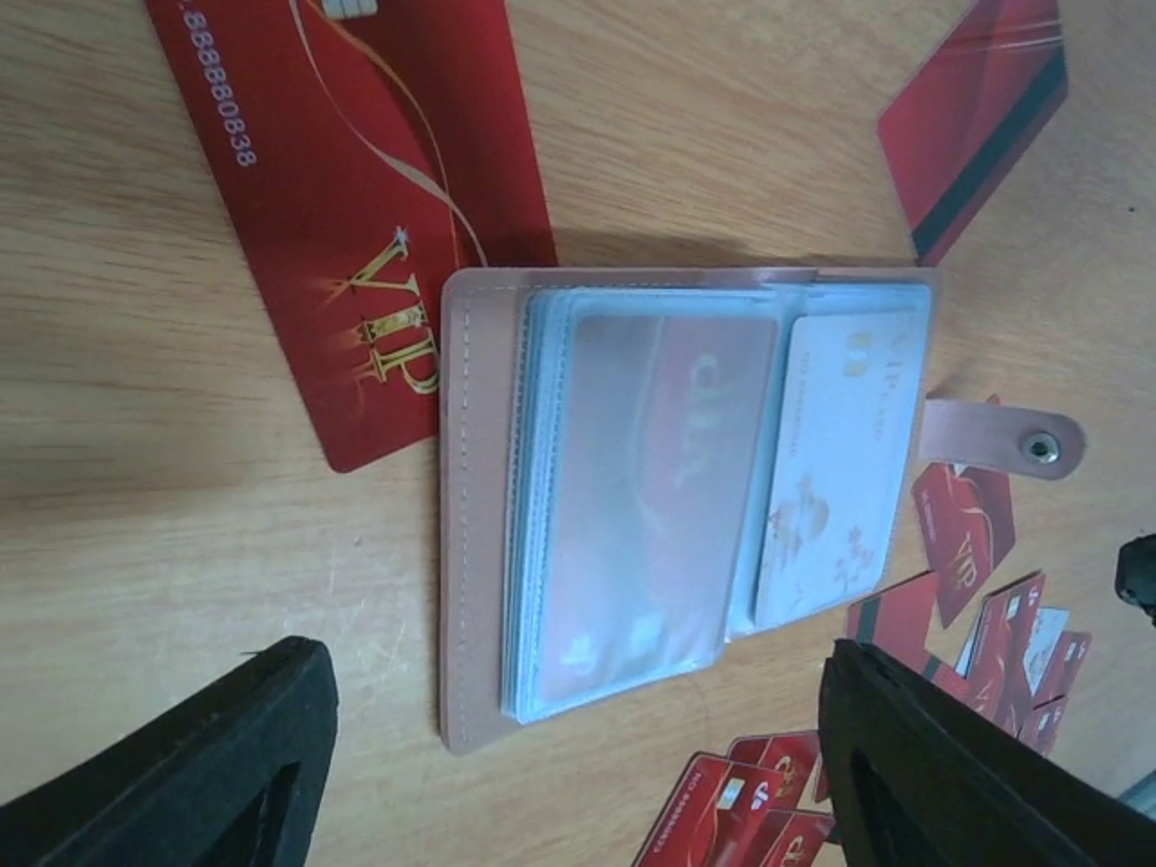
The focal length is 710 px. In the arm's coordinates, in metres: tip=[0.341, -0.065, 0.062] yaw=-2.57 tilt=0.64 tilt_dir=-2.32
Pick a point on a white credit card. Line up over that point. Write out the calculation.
White credit card: at (853, 365)
Spot straight below the gripper: (415, 533)
Offset right in the image ~ 0.118 m
Offset up in the image ~ 0.022 m
Image right, in the arm's axes = (cos(yaw), sin(yaw)) = (cos(-2.57), sin(-2.57)) = (-0.841, -0.541)
Image up, in the arm's axes = (-sin(yaw), cos(yaw)) = (0.541, -0.841)
Move = offset right * image right + offset up * image up = 0.118 * (-0.841, -0.541) + 0.022 * (0.541, -0.841) = (-0.087, -0.082) m
Target = tip + move = (0.341, -0.065) + (-0.087, -0.082) = (0.254, -0.147) m
Length of the move = sqrt((-0.087)**2 + (-0.082)**2) = 0.120 m
Lined up before moving (within 0.02 m)? 0.120 >= 0.02, so no
